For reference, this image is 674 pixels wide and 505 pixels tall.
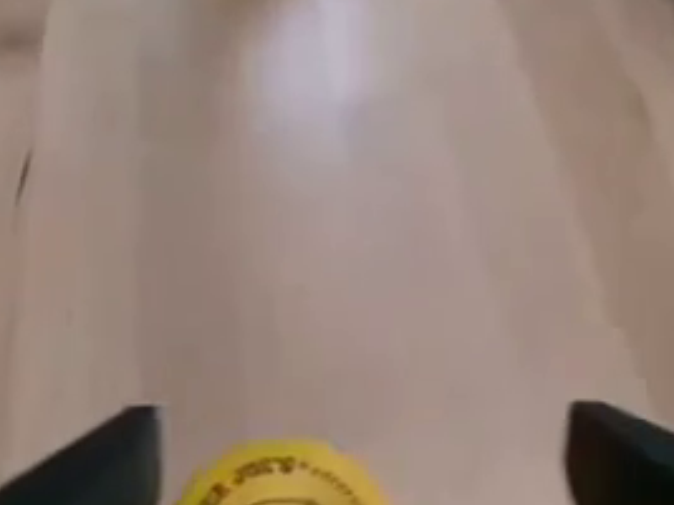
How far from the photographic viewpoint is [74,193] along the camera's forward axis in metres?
0.346

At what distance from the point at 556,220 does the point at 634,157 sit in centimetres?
5.8

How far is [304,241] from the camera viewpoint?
1.119 feet

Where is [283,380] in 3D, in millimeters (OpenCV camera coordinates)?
(-20, 47, 300)

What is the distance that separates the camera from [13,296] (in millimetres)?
311

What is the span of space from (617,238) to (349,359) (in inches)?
5.20

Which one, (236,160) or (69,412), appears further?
(236,160)

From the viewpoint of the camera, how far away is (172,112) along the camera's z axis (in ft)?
1.249

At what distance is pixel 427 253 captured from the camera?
1.122ft

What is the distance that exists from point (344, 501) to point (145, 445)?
8.2 cm

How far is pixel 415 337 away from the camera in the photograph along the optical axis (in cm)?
31.7

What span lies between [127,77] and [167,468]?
0.202m

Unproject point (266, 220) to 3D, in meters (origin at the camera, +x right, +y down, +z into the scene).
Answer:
(-0.030, -0.013, 0.346)

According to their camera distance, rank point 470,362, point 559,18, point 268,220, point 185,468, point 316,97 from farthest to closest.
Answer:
point 559,18
point 316,97
point 268,220
point 470,362
point 185,468

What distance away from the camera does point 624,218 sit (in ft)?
1.193

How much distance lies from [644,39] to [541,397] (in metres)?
0.228

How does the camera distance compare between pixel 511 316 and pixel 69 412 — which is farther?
pixel 511 316

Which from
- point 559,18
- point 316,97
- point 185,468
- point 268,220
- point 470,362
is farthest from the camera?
point 559,18

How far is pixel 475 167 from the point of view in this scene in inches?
14.76

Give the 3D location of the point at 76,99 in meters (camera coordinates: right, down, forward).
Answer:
(-0.123, -0.071, 0.381)

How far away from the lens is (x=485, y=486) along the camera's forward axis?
28.3 cm

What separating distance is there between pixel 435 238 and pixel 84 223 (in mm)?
147

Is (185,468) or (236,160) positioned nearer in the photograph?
(185,468)
